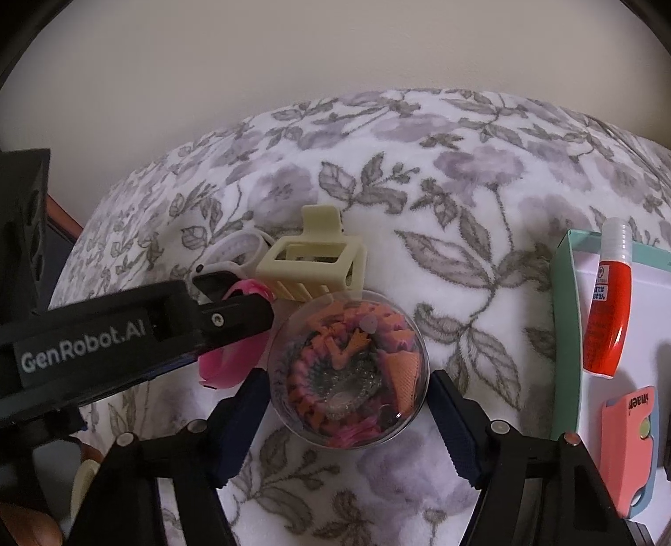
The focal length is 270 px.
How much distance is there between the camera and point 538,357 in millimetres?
99

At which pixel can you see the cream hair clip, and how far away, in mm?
(316, 265), 129 mm

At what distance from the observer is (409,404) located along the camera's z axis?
0.285 feet

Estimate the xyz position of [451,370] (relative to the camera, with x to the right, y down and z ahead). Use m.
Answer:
(0.054, 0.044, 0.111)

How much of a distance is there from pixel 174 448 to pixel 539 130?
319mm

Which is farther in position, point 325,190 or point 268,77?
point 268,77

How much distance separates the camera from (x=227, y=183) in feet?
0.831

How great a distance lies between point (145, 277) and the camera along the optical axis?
0.229 m

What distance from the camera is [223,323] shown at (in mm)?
95

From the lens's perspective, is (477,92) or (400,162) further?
(477,92)

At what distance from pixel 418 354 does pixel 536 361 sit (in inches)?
2.56

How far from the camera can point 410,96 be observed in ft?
0.793

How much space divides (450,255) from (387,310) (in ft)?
0.189

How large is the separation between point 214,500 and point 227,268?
0.122m

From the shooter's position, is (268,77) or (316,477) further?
(268,77)

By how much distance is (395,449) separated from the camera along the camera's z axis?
0.329 ft

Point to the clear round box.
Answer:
(348, 369)

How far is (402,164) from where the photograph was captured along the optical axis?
7.36 inches

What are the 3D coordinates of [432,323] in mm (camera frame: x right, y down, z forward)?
(47, 24, 125)
